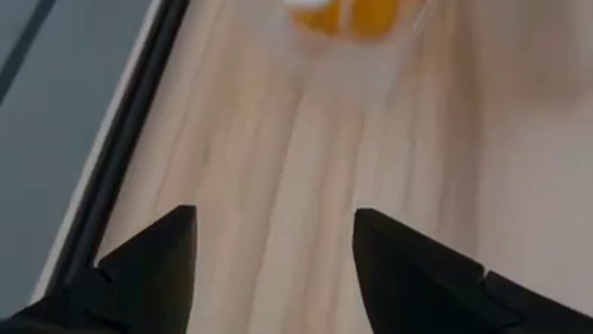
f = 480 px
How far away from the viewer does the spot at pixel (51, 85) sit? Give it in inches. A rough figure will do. about 63 in
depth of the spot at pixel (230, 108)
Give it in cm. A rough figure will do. about 41 cm
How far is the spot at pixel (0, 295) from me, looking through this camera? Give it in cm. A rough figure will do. about 129 cm
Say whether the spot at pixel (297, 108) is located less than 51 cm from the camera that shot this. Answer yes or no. yes
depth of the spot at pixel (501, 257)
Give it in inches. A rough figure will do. about 13 in
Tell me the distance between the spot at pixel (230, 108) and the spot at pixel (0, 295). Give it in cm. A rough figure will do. about 125 cm
